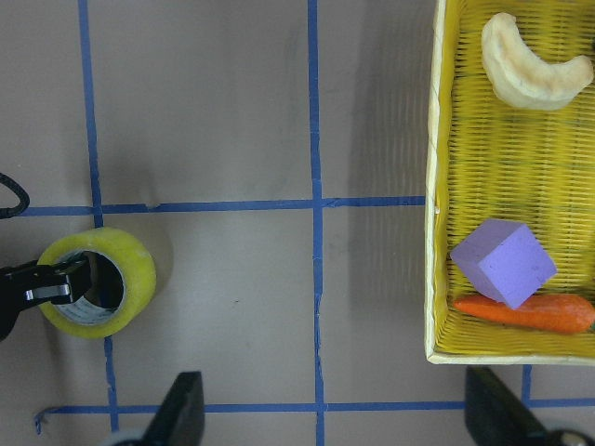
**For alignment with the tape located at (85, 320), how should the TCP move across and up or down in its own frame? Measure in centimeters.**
left by 24 and down by 7

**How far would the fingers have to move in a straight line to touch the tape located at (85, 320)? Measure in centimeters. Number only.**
38

